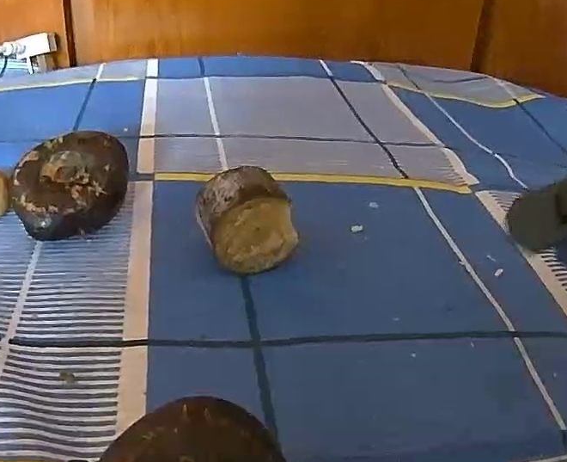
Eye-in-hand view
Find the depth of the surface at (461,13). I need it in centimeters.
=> About 46.9 cm.
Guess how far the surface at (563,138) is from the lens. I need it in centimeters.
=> About 37.6 cm.
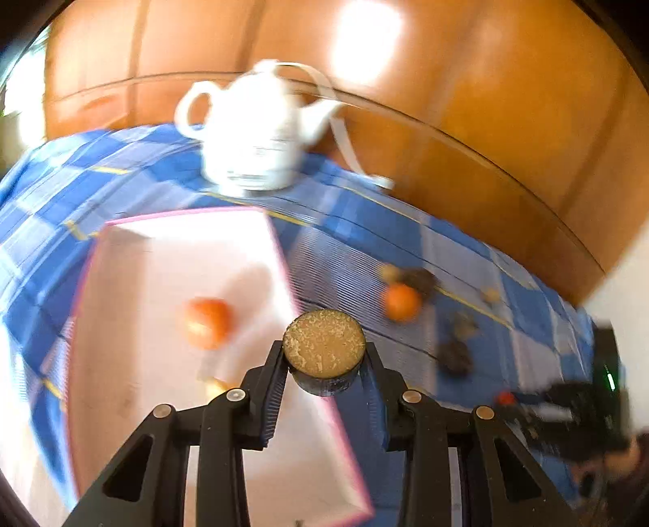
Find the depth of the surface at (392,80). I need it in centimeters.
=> About 31.6 cm.
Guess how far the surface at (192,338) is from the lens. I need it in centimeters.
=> About 15.3 cm.
